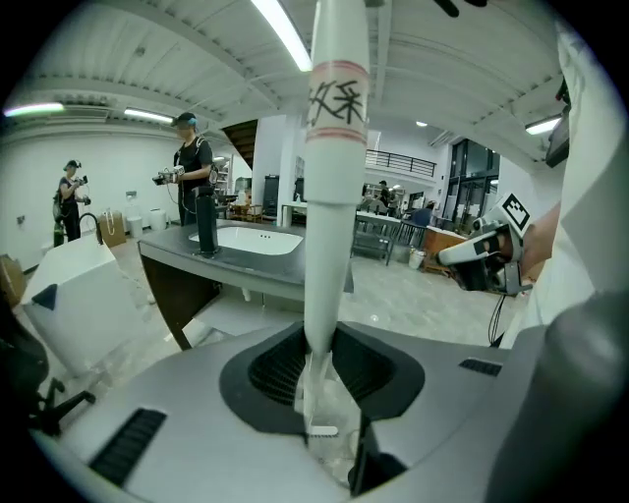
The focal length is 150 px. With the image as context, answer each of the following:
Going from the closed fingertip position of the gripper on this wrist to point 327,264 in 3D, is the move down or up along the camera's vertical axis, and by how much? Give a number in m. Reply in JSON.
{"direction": "up", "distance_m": 0.046}

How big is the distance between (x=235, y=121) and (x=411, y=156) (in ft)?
24.44

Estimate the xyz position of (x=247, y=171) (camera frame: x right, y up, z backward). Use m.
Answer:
(-2.310, 2.663, -4.416)

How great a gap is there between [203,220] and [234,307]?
73.9 cm

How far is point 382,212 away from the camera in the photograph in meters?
2.97

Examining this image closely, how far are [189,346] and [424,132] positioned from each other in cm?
927.9

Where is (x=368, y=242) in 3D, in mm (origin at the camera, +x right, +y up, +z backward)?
(974, 151, -2685)

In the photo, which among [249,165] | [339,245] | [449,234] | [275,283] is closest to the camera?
[339,245]

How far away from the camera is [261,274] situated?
320mm

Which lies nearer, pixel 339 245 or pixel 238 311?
pixel 339 245

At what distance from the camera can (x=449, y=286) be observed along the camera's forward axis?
6.065 ft

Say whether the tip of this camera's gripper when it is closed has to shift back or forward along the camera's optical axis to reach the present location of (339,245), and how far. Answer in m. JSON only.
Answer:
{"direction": "back", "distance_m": 0.041}

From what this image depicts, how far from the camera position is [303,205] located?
8.264 ft

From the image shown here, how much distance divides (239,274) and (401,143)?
8.63m

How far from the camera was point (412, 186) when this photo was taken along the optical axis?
21.039 ft

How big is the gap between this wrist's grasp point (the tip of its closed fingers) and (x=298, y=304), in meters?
0.87

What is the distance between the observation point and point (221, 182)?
4.51m

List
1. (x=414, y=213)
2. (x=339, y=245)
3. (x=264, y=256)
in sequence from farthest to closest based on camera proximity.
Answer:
(x=414, y=213) → (x=264, y=256) → (x=339, y=245)

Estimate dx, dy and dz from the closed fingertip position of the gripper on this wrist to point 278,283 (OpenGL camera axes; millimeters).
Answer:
(-93, -23, -222)

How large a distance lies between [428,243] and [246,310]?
2.78 meters

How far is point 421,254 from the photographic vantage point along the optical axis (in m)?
2.28

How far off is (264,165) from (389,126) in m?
6.13

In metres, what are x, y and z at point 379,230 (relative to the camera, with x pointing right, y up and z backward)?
(1.244, 0.388, -2.748)

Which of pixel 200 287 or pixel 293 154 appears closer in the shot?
pixel 200 287

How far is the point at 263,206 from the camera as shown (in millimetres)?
3214

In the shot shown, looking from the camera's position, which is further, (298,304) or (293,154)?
(293,154)

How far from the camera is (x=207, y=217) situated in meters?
0.34
